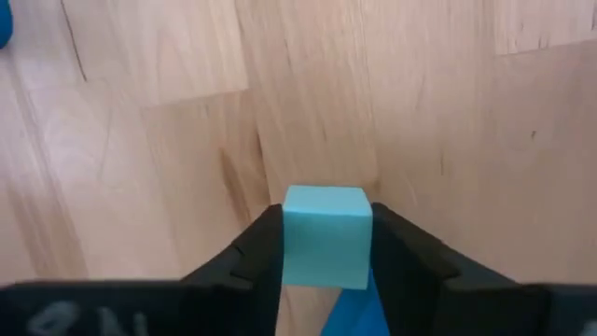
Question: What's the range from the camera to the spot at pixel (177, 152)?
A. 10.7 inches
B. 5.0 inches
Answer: B

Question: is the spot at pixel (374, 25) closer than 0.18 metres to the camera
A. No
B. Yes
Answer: B

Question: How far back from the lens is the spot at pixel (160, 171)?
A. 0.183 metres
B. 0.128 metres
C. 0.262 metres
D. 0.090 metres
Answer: B

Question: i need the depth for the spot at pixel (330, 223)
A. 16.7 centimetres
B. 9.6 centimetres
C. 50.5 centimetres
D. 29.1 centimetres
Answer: B

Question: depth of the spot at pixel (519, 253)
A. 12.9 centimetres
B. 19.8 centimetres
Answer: A

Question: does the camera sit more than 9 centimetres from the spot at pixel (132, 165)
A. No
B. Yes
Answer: B

